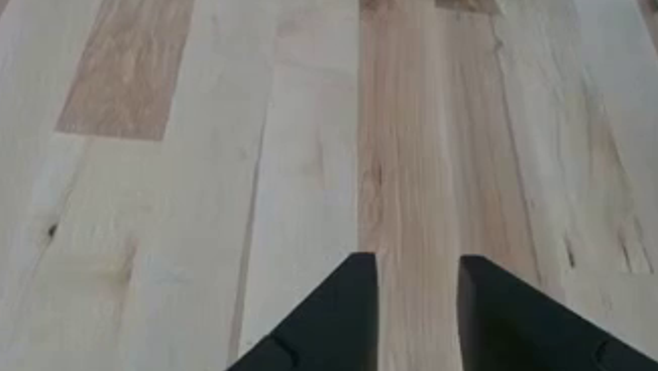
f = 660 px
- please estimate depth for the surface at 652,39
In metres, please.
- Close to 0.377m.
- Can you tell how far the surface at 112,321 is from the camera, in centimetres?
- Maybe 24.3cm.
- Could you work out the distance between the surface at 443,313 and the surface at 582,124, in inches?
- About 5.4in apart.
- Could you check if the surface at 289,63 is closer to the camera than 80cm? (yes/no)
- yes
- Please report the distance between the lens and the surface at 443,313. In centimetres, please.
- Looks like 25.9cm.
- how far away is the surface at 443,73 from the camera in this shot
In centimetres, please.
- About 33.8cm.
